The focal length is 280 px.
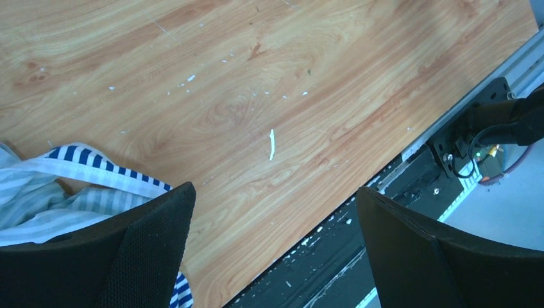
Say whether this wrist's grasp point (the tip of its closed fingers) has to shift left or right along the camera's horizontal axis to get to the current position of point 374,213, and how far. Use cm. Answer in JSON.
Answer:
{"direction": "right", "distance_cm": 4.4}

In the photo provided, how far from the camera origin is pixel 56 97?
0.230 m

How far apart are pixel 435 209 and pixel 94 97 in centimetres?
43.8

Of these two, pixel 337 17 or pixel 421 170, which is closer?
pixel 337 17

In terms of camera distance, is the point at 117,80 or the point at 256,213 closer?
the point at 117,80

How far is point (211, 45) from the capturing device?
0.914 ft

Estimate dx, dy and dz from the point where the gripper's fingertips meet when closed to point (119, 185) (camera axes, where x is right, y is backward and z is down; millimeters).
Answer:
(-125, -71, 4)

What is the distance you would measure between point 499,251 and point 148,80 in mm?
275

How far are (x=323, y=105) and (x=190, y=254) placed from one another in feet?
0.717

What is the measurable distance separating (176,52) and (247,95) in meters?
0.080

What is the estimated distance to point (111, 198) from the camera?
0.748 ft

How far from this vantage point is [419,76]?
387mm

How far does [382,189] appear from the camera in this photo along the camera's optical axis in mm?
365

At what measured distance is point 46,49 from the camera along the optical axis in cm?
22.8

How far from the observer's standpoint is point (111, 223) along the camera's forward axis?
0.304 ft

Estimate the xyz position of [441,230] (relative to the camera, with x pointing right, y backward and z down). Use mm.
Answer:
(52, -86, 23)

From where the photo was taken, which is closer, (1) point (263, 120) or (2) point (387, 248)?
(2) point (387, 248)

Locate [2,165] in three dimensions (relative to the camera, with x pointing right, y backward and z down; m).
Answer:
(-0.207, -0.207, 0.007)

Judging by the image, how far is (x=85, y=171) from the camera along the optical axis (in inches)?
8.20

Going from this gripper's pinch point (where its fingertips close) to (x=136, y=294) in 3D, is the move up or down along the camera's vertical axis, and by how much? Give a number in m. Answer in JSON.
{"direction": "down", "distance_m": 0.026}

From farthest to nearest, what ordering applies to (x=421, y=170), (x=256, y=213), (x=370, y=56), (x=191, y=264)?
(x=421, y=170) → (x=370, y=56) → (x=256, y=213) → (x=191, y=264)

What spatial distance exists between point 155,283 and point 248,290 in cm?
21.7

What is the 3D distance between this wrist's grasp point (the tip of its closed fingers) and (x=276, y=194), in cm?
16.1

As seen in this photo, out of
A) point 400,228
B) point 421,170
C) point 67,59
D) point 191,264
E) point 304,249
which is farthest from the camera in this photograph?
point 421,170

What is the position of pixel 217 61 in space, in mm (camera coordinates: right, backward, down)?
(-61, -281, -97)

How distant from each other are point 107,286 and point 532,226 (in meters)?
0.665

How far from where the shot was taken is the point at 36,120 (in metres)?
0.225
